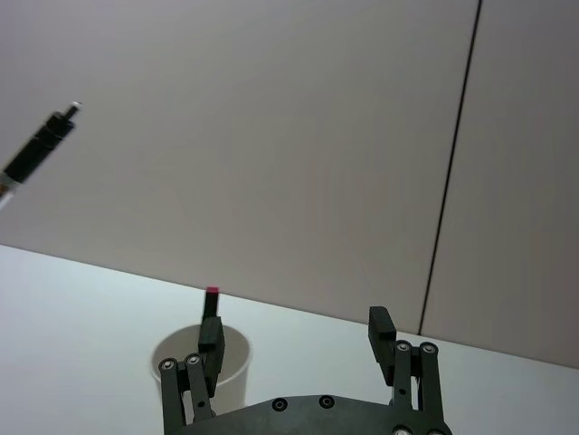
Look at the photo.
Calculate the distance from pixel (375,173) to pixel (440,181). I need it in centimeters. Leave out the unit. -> 8.3
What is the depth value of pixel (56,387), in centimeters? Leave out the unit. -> 43.6
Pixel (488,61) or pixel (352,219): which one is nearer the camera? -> pixel (488,61)
